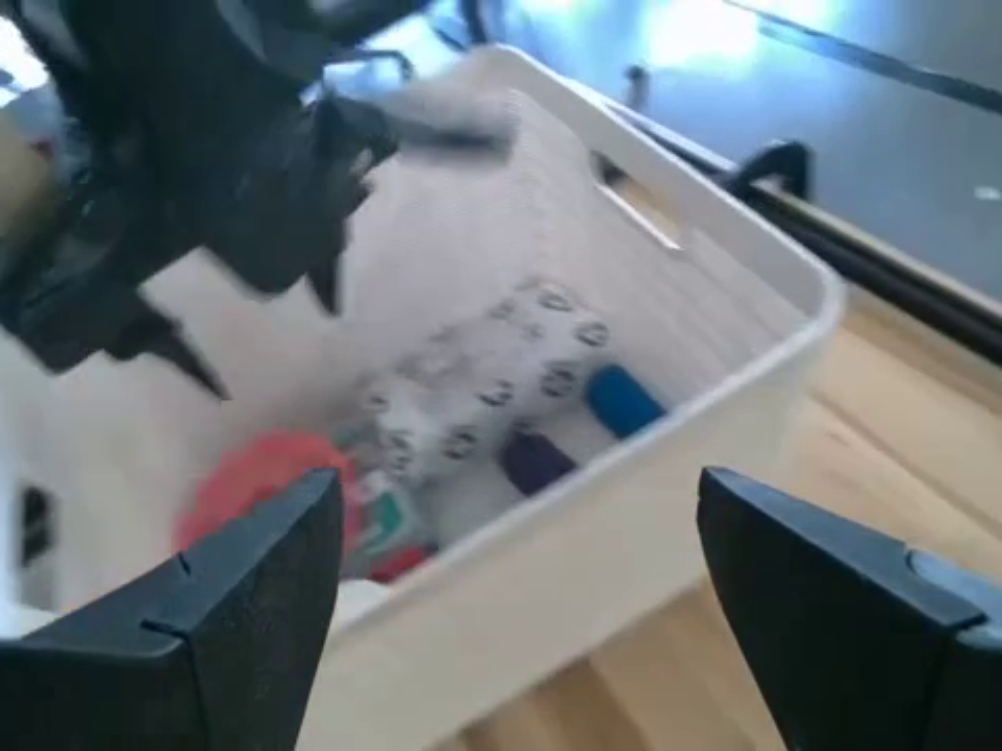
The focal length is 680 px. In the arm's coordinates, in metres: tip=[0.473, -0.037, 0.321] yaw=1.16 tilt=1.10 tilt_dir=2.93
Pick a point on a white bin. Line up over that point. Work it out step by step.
White bin: at (721, 303)
Where the gripper would land: below the picture
Gap right in the picture: about 0.058 m
Gap up in the picture: about 0.182 m
Picture right, in the arm's axes = (cos(yaw), sin(yaw)) = (cos(1.16), sin(1.16)) = (0.399, 0.917)
Picture up, in the arm's axes = (-sin(yaw), cos(yaw)) = (-0.917, 0.399)
Move = gap right * picture right + gap up * picture up = 0.058 * (0.399, 0.917) + 0.182 * (-0.917, 0.399) = (-0.144, 0.126) m
Target = tip + move = (0.473, -0.037) + (-0.144, 0.126) = (0.329, 0.089) m
Length of the move = sqrt((-0.144)^2 + 0.126^2) = 0.191 m
Lined up to begin with (within 0.02 m)? 0.191 >= 0.02, so no
